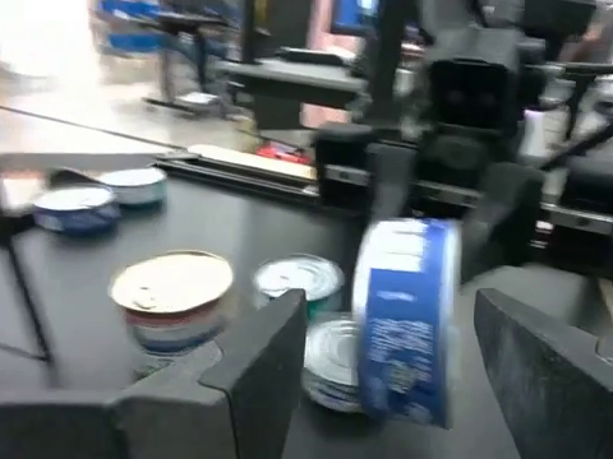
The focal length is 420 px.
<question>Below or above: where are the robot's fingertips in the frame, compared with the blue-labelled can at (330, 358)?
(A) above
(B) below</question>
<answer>(A) above</answer>
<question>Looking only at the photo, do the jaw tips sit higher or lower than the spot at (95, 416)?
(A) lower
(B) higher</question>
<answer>(B) higher</answer>
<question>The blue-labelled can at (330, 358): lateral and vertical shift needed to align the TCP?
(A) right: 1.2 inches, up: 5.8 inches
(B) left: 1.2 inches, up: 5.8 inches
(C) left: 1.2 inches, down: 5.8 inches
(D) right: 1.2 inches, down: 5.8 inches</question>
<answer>(C) left: 1.2 inches, down: 5.8 inches</answer>
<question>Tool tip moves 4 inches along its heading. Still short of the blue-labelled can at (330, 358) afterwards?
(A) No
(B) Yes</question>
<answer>(B) Yes</answer>
